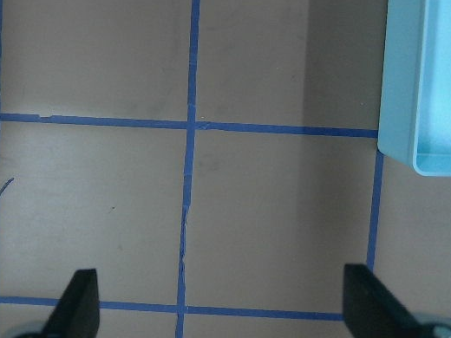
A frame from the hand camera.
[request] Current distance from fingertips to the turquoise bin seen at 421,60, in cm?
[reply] The separation between the fingertips and the turquoise bin seen at 421,60 measures 34.9 cm.
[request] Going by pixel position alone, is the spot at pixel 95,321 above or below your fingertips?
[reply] The spot at pixel 95,321 appears below the fingertips in the picture.
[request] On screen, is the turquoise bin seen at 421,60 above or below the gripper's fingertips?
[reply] The turquoise bin seen at 421,60 appears above the gripper's fingertips in the 2D image.
